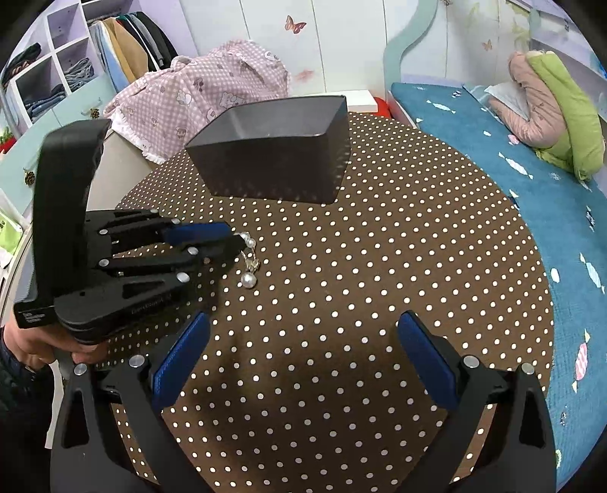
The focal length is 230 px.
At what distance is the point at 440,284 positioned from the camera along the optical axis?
5.54 inches

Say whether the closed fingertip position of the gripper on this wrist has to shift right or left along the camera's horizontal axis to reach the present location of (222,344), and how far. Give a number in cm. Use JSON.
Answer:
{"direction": "left", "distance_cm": 5.6}

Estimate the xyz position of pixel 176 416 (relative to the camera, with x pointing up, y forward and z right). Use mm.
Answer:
(-120, 114, -90)

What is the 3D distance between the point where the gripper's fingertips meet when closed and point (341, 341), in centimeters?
3.1

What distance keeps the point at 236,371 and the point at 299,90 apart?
1544 mm

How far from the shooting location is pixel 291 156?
17.0 cm

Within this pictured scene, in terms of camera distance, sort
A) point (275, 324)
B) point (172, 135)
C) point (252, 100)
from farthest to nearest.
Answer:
point (252, 100) > point (172, 135) > point (275, 324)

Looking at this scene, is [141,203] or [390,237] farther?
[141,203]

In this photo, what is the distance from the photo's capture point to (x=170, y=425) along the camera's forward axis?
110 millimetres

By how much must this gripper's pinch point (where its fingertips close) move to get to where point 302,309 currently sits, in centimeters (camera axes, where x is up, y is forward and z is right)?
(-0.5, 2.3, -0.1)

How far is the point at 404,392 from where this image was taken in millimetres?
107

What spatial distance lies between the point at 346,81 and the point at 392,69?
0.985ft

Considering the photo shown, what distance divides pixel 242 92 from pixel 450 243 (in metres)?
1.00

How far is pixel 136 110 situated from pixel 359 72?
122.3 centimetres

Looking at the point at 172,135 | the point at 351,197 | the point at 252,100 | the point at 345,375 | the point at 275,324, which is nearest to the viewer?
the point at 345,375

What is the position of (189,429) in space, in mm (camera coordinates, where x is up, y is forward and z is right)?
(-124, 109, -77)

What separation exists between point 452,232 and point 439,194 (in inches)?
1.80

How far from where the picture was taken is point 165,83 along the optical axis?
0.57m

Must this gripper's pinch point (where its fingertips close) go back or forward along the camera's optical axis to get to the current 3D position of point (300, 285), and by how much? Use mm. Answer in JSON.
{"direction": "forward", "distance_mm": 33}

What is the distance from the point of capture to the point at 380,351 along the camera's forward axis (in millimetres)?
125

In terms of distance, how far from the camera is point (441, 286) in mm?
140

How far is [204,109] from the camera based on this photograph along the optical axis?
2.227ft

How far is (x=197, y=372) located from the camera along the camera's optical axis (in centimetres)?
13.4

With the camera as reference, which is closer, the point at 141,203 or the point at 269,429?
the point at 269,429

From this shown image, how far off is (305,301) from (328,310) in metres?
0.02

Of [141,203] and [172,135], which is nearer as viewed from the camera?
[141,203]

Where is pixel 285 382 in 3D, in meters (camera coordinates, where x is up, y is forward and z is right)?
(-0.082, 0.124, -0.010)
